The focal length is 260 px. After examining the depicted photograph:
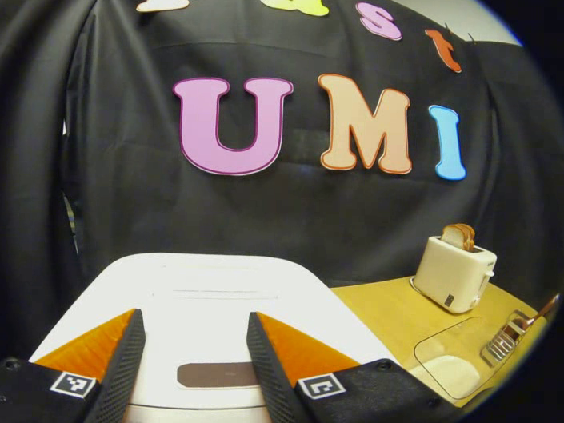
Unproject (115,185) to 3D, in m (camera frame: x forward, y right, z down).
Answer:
(0.509, -0.390, -0.071)

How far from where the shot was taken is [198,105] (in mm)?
589

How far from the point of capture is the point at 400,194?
737 millimetres

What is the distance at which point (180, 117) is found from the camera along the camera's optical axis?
0.589m

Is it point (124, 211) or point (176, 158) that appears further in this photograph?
point (176, 158)

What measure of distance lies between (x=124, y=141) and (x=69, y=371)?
2.006 feet

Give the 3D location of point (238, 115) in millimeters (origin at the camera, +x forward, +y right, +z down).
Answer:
(612, -98, -281)

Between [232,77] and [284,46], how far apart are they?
19.1 centimetres

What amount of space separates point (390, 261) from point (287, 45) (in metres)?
0.776

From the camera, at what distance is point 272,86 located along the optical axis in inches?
23.55

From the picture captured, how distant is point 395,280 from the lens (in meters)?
0.705

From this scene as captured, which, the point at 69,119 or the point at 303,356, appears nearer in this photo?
the point at 303,356

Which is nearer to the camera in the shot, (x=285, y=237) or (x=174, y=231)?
(x=174, y=231)

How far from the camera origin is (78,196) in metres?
0.476

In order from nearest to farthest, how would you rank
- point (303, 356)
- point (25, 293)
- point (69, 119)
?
point (303, 356), point (25, 293), point (69, 119)

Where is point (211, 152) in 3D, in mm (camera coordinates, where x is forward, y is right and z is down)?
(609, -171, -170)

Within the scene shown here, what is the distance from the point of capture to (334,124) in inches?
25.06

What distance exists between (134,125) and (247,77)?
0.334m

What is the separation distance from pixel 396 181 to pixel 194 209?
0.596 m

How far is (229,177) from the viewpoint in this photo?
2.048 ft

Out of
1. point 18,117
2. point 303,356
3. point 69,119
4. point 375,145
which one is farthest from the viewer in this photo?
point 375,145

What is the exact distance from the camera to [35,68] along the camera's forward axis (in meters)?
0.272

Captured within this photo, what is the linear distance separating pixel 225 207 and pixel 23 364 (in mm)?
603
